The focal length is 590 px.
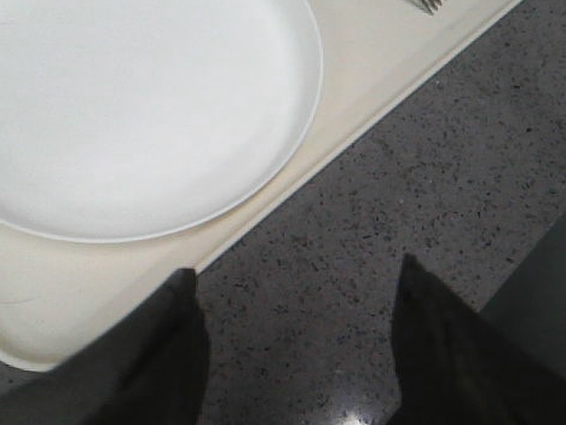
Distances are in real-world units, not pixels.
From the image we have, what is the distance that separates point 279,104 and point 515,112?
0.400 ft

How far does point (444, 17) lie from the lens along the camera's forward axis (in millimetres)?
317

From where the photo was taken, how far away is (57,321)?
244mm

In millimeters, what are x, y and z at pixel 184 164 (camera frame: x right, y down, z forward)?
(-45, -22, 272)

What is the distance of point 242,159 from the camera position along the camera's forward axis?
0.275 m

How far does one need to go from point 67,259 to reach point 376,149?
0.483 ft

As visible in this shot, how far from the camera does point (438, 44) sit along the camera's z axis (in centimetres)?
31.1

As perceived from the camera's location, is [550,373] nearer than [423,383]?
Yes

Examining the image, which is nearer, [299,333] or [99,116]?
[299,333]

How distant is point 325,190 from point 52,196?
120mm

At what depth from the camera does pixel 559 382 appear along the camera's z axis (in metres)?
0.078

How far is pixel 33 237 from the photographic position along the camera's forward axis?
0.837 ft

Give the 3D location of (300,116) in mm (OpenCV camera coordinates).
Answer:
(8, -45, 279)

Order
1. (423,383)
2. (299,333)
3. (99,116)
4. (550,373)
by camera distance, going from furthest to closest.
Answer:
(99,116), (299,333), (423,383), (550,373)

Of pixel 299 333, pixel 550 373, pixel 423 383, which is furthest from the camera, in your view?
pixel 299 333

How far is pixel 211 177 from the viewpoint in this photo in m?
0.271

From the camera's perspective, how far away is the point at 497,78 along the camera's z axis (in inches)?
12.05

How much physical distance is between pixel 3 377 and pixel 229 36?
183mm

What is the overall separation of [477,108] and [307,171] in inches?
3.81

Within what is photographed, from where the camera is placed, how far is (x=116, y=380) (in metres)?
0.079

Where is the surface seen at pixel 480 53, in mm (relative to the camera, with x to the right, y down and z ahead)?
(106, -85, 311)

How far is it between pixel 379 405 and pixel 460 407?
16.1cm

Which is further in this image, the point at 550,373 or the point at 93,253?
the point at 93,253
